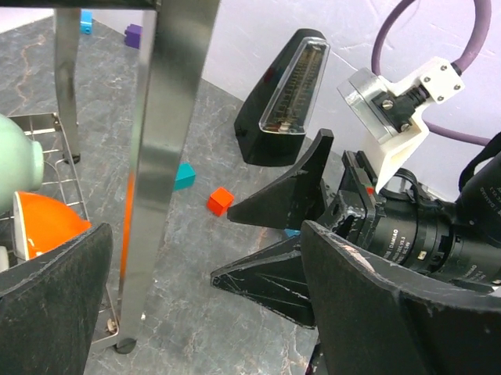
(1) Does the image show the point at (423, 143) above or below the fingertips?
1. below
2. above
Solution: 2
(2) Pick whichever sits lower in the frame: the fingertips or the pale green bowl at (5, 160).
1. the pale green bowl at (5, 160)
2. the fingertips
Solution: 2
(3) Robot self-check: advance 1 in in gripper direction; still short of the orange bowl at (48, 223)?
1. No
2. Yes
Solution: 2
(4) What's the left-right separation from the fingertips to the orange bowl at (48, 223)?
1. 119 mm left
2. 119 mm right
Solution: 1
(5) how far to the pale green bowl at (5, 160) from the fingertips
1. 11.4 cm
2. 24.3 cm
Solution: 2
